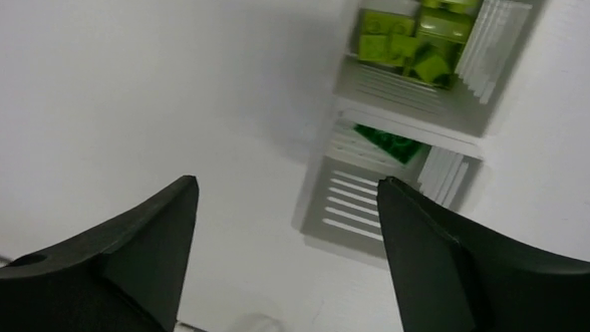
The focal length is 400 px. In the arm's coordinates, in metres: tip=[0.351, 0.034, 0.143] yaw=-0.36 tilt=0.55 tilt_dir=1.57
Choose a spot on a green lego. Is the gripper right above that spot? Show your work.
Green lego: at (401, 147)
Spot straight below the gripper: (333, 85)
Gap right in the image ≈ 0.052 m
Gap up in the image ≈ -0.039 m
Image right, in the arm's axes = (cos(yaw), sin(yaw)) = (cos(-0.36), sin(-0.36)) = (0.936, -0.352)
Image up, in the arm's axes = (-sin(yaw), cos(yaw)) = (0.352, 0.936)
Move = gap right × image right + gap up × image up = 0.052 × (0.936, -0.352) + (-0.039) × (0.352, 0.936) = (0.035, -0.055) m
Goal = tip + move = (0.351, 0.034) + (0.035, -0.055) = (0.386, -0.021) m
Distance to move = √(0.035² + (-0.055)²) = 0.065 m
Lined up (within 0.02 m)? 0.065 ≥ 0.02, so no
